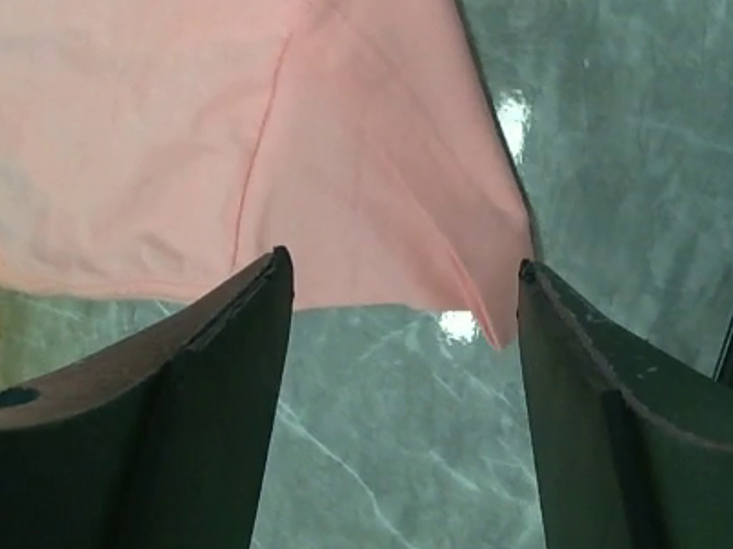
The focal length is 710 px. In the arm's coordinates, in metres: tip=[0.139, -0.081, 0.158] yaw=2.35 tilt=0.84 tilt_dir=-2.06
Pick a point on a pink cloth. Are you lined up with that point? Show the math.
Pink cloth: pixel (162, 48)
Spot straight below the gripper: (538, 200)
Error right in the picture ≈ -0.183 m
Error up in the picture ≈ 0.067 m
Picture right, in the arm's axes = (cos(yaw), sin(yaw)) = (cos(2.35), sin(2.35)) = (-0.703, 0.711)
Picture up, in the arm's axes = (-sin(yaw), cos(yaw)) = (-0.711, -0.703)
Move = error right · picture right + error up · picture up = -0.183 · (-0.703, 0.711) + 0.067 · (-0.711, -0.703) = (0.081, -0.177) m
Target = tip + move = (0.139, -0.081) + (0.081, -0.177) = (0.220, -0.258) m
Distance to move = √(0.081² + (-0.177)²) = 0.195 m
Lined up (within 0.02 m)? 0.195 ≥ 0.02, so no
